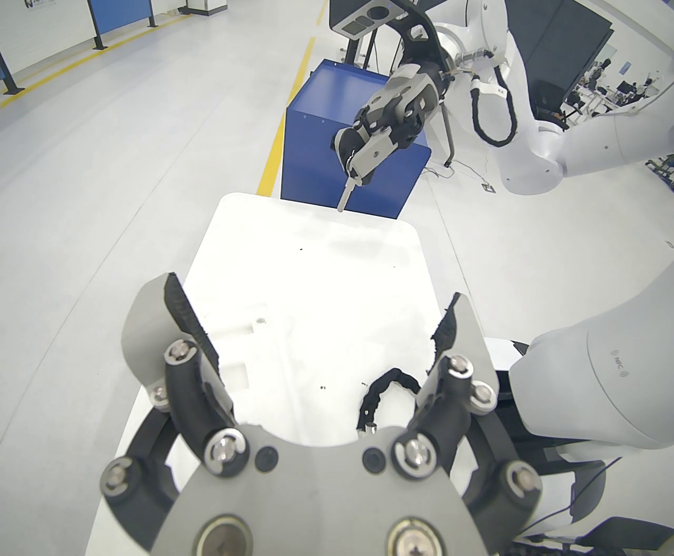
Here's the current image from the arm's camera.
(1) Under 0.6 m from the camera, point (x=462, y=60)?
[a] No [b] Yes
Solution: b
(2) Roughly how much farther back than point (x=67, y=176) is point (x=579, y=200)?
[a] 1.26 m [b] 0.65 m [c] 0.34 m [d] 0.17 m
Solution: a
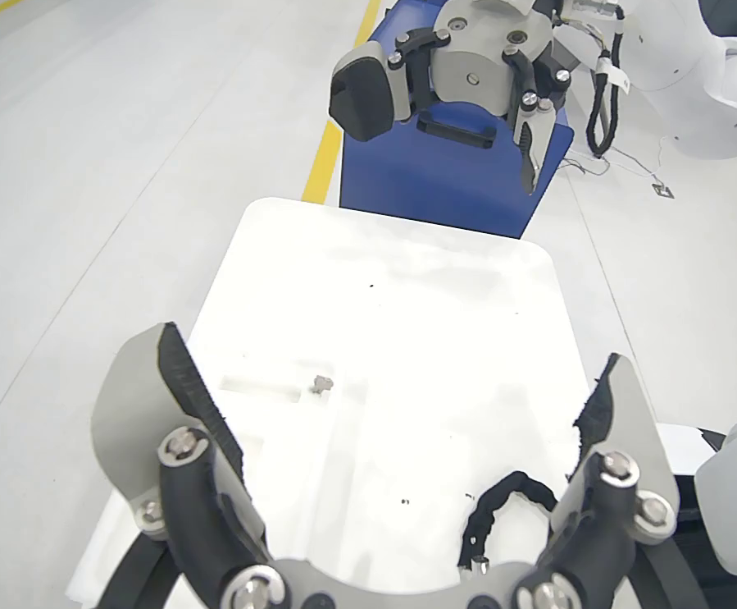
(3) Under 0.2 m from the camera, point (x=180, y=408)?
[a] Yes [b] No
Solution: a
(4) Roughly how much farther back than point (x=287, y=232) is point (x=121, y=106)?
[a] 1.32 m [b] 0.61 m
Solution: a
